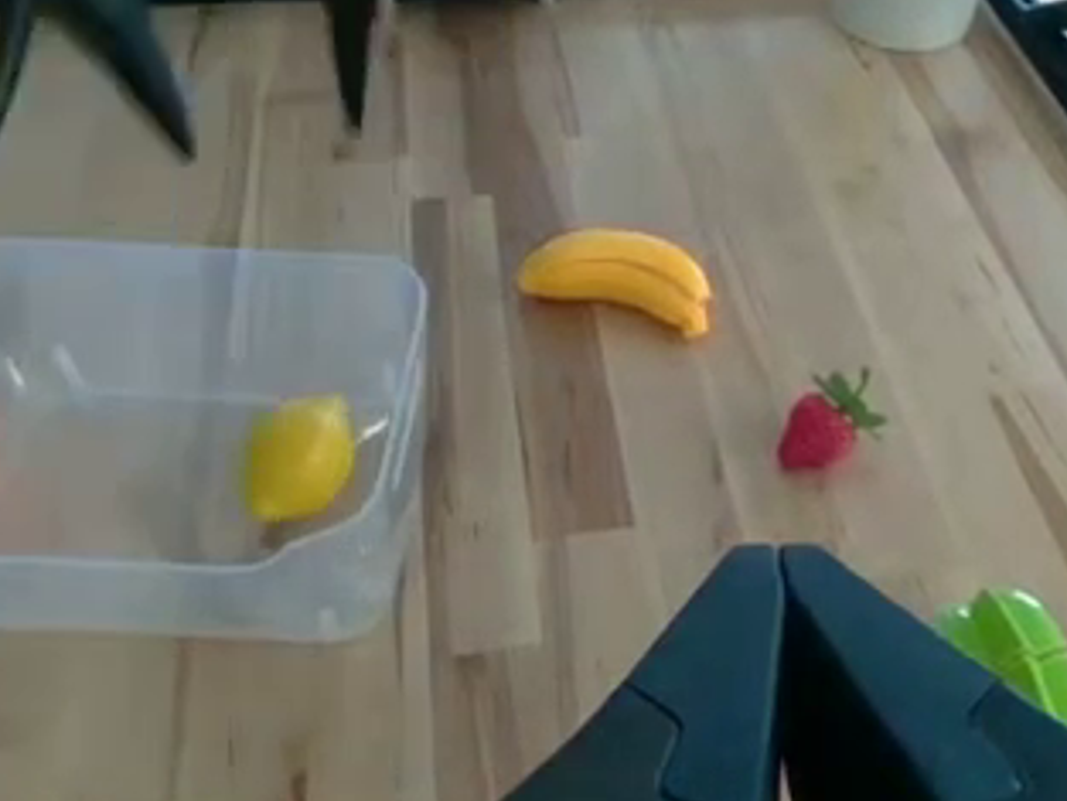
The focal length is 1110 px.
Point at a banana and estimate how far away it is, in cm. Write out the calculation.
Location: (611, 281)
Edge pixels: (529, 266), (704, 311)
Size in pixels = sqrt((704 - 529)^2 + (311 - 266)^2) = 181 px
True size: about 8.8 cm
Distance from the camera = focal length * true size / size in pixels = 1110 * 8.8 / 181 = 54.0 cm
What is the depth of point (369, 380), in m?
0.498
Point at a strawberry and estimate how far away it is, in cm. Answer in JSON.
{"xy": [833, 414], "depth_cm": 48.8}
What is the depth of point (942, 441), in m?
0.512
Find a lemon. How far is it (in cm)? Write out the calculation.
Location: (301, 455)
Edge pixels: (299, 400), (299, 516)
Size in pixels = 516 - 400 = 116 px
True size: about 4.8 cm
Distance from the camera = focal length * true size / size in pixels = 1110 * 4.8 / 116 = 45.9 cm
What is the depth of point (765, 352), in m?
0.542
